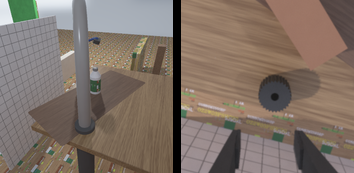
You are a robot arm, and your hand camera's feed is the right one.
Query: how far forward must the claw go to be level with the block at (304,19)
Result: 3.7 centimetres from the fingertips.
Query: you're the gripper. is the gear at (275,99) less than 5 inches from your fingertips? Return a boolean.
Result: True
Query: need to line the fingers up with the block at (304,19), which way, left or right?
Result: Right!
